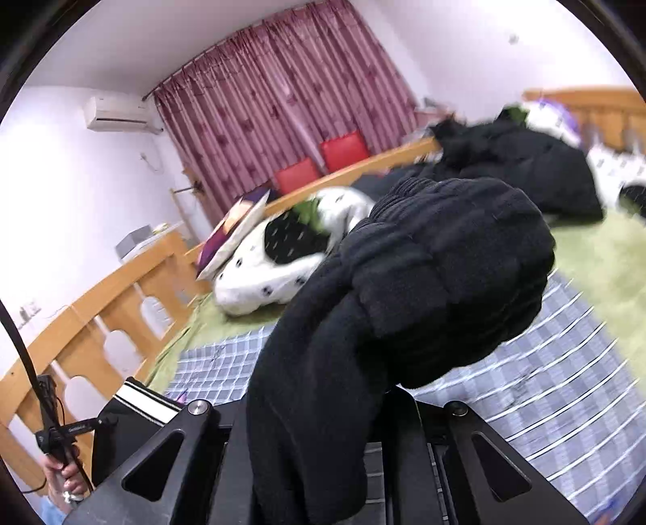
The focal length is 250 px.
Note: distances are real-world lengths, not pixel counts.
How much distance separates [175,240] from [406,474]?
1.311 meters

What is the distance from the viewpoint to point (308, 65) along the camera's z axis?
171.9cm

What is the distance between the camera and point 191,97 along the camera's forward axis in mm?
1779

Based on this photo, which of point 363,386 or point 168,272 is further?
point 168,272

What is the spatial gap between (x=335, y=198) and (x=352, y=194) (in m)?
0.045

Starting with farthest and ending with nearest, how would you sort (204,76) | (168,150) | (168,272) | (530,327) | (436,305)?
(168,150)
(204,76)
(168,272)
(530,327)
(436,305)

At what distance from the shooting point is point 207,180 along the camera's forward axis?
2.186 m

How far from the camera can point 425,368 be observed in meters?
0.072

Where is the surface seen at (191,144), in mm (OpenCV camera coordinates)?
(-1396, -1333, 2014)

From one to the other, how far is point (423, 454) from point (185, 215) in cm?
252.0

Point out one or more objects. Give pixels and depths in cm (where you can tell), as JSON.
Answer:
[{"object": "ribbed waistband", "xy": [456, 279], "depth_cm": 6.4}, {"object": "striped cuff", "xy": [141, 400]}]

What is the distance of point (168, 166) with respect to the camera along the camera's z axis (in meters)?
2.108

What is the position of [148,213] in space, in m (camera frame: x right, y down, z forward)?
(-1.506, -0.515, 1.650)

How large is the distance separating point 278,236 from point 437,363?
1.988 feet

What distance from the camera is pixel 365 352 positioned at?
6.7 cm

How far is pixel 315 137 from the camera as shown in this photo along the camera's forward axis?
2019 millimetres

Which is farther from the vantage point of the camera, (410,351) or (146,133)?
(146,133)

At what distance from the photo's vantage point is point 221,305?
74.3cm
